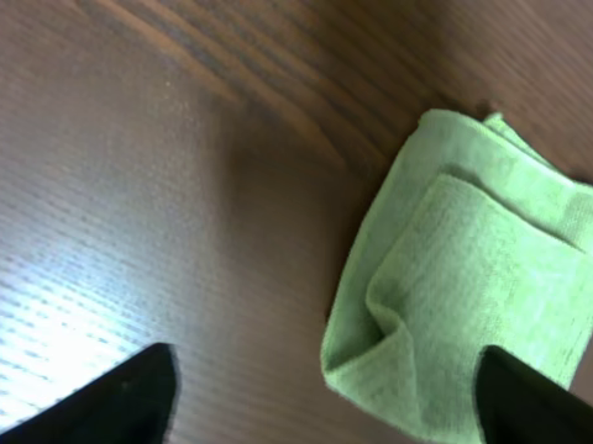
Between the point at (146, 364) and the point at (344, 121), which is at greater depth? Answer: The point at (344, 121)
At what distance from the camera does the point at (404, 250) appear? Answer: 19.6 cm
Please verify whether the lens is less than 30 cm from the point at (292, 326). Reply YES or NO. Answer: YES
Would the point at (451, 191) be more than 30 cm from the camera in this shot? Reply YES or NO. Answer: NO
depth of the point at (299, 170) Answer: 20.5 cm
